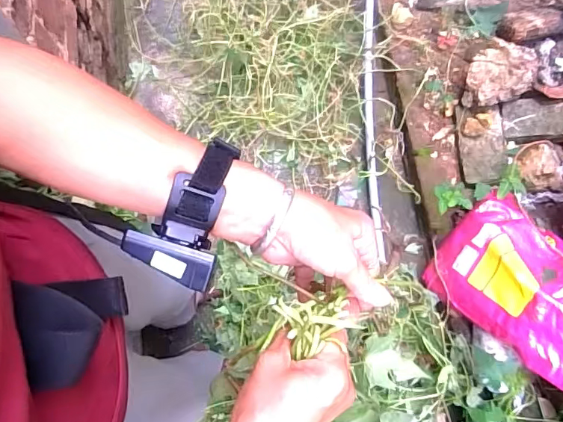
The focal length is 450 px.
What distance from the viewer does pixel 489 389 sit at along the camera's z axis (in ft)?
3.29

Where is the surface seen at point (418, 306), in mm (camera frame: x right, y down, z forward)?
(355, 249, 1161)

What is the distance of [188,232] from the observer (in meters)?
0.33

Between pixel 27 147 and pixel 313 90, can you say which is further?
pixel 313 90

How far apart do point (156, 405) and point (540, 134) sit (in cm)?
111.7

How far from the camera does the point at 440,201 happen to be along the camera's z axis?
106.1 centimetres

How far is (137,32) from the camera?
1432mm

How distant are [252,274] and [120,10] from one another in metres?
0.91

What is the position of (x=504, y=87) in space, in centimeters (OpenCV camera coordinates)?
(57.3, -31.7, 115.9)

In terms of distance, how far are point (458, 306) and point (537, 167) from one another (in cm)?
41.3

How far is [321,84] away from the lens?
1357 millimetres

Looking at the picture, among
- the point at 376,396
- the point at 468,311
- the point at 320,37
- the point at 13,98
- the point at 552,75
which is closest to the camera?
the point at 13,98

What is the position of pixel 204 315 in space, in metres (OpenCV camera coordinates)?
(-0.203, 0.276, 1.186)

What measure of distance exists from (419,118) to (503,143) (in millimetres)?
232

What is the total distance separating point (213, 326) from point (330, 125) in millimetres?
661

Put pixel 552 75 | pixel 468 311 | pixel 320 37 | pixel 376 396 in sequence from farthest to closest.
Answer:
1. pixel 320 37
2. pixel 552 75
3. pixel 468 311
4. pixel 376 396

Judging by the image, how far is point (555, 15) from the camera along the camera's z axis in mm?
1178

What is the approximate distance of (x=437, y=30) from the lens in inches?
52.62

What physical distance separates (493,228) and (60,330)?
103.7cm

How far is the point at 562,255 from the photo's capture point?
3.226 ft

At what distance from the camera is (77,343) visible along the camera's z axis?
0.821 ft

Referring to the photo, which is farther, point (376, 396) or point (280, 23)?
point (280, 23)

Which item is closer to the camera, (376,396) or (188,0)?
(376,396)
